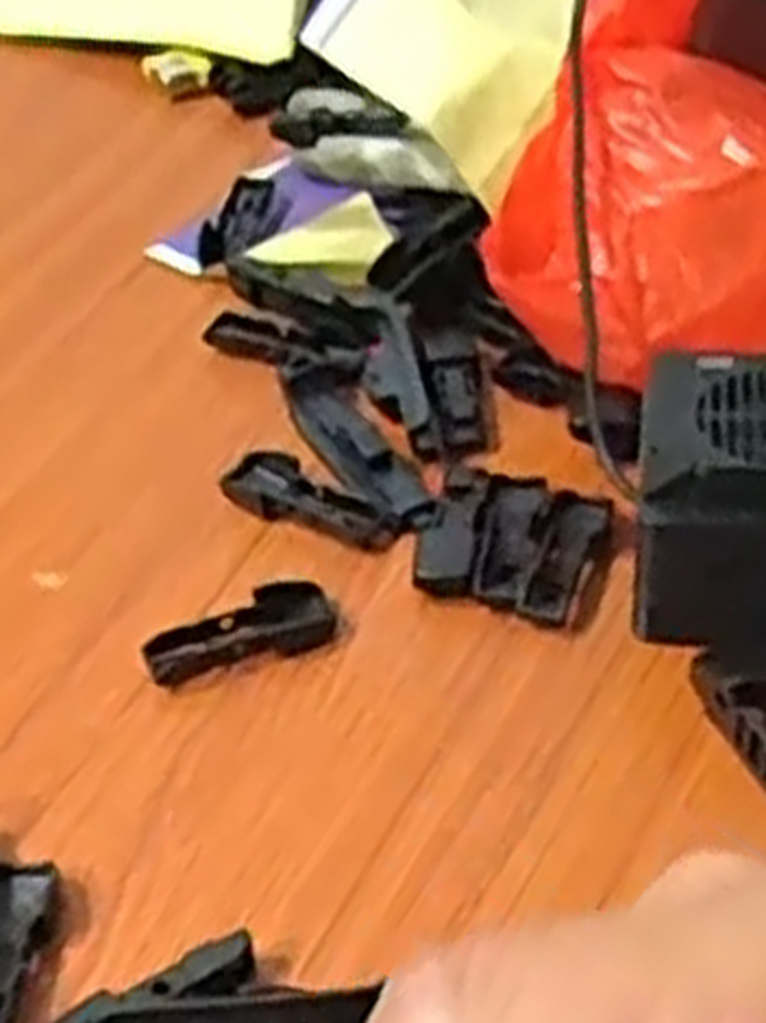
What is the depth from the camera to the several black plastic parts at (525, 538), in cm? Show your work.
Edge pixels: (426, 519), (598, 567)
True span across the line of sight ≈ 4.9 cm
Span in pixels = √((598 - 426)² + (567 - 519)²) = 179 px
Focal length ≈ 1660 px
Depth = focal length × true span / span in pixels = 1660 × 4.9 / 179 = 45.4 cm
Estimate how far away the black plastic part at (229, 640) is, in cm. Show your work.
Edge pixels: (141, 654), (336, 606)
True span across the line of sight ≈ 5.3 cm
Span in pixels = √((336 - 141)² + (654 - 606)²) = 201 px
Depth = focal length × true span / span in pixels = 1660 × 5.3 / 201 = 43.8 cm
